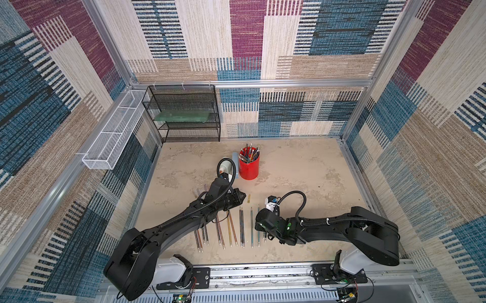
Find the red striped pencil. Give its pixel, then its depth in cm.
(200, 244), 83.1 cm
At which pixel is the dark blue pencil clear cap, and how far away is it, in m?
(239, 208), 0.934 m
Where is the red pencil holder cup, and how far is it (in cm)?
(249, 156), 96.0 cm
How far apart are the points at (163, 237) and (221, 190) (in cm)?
24.2
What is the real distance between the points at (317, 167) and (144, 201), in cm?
94.7
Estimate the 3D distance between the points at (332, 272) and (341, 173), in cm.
51.5
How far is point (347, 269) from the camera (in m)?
0.621
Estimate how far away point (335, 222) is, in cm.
51.8
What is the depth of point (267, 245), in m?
0.837
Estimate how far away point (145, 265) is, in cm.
41.1
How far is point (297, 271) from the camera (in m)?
0.782
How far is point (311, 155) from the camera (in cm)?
114.3
